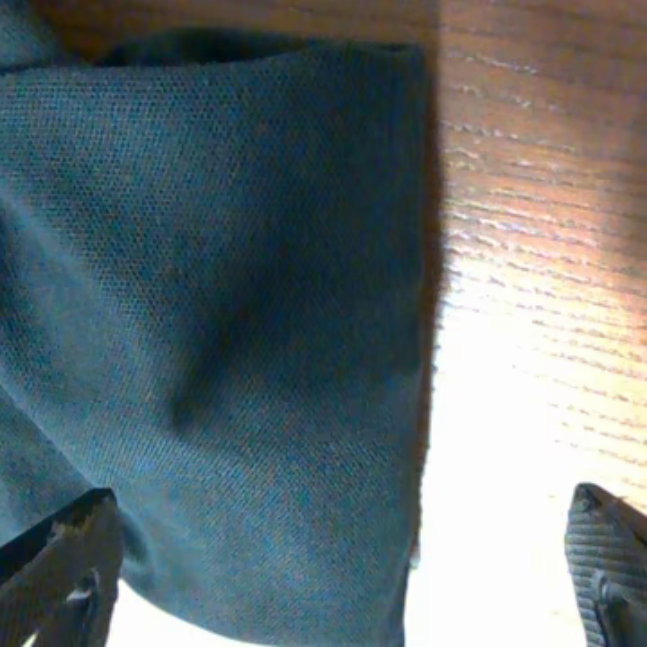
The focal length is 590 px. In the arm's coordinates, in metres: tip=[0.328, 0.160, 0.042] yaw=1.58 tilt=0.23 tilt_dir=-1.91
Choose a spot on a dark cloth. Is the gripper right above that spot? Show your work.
Dark cloth: at (96, 248)
Going straight down, the gripper lands at: (377, 419)
Error right in the picture ≈ -0.056 m
Error up in the picture ≈ 0.039 m
Picture right, in the arm's axes = (cos(yaw), sin(yaw)) = (cos(1.58), sin(1.58)) = (-0.009, 1.000)
Picture up, in the arm's axes = (-sin(yaw), cos(yaw)) = (-1.000, -0.009)
Move = error right × picture right + error up × picture up = -0.056 × (-0.009, 1.000) + 0.039 × (-1.000, -0.009) = (-0.038, -0.056) m
Target = tip + move = (0.328, 0.160) + (-0.038, -0.056) = (0.290, 0.104) m
Distance to move = √((-0.038)² + (-0.056)²) = 0.068 m
Lined up (within 0.02 m)? 0.068 ≥ 0.02, so no
